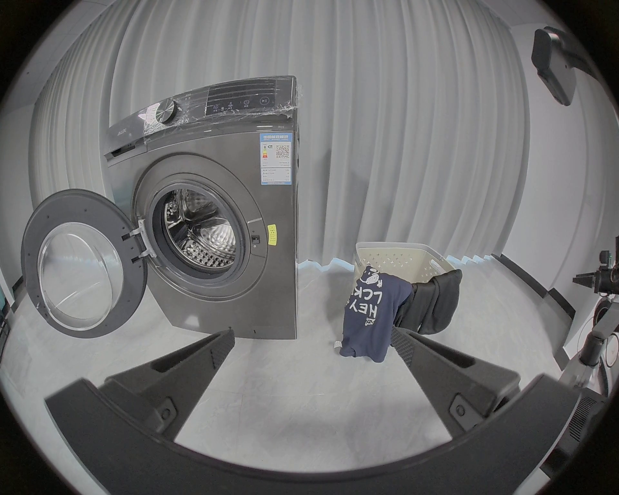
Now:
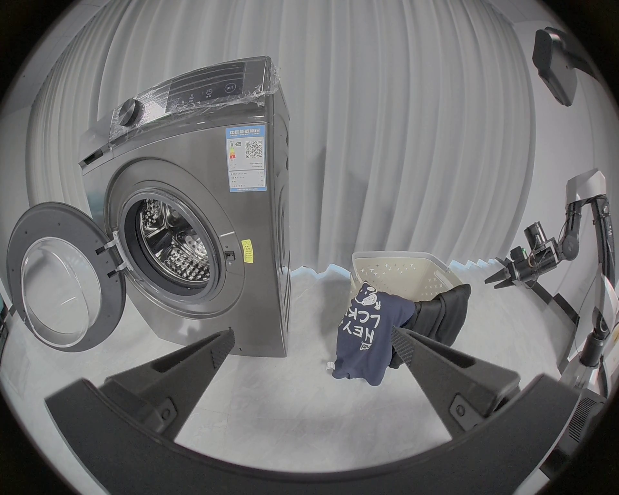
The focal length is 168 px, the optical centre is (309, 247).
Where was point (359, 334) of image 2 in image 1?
[364, 310]
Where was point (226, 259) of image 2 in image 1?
[252, 243]
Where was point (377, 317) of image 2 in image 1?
[380, 294]
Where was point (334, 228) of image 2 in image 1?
[337, 223]
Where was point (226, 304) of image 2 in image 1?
[246, 285]
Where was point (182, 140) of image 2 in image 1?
[220, 140]
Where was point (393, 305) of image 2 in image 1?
[393, 283]
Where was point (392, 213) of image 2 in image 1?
[390, 210]
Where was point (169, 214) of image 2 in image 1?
[186, 208]
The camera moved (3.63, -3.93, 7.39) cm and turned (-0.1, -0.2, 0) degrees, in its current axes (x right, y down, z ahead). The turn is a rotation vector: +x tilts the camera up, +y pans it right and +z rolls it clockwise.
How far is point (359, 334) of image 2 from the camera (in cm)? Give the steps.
Same point in image 1: (364, 310)
Lens distortion: too large to triangulate
Depth by eye ≈ 41.9 cm
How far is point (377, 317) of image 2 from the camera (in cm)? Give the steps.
Same point in image 1: (380, 294)
Lens distortion: too large to triangulate
Depth by eye ≈ 37.9 cm
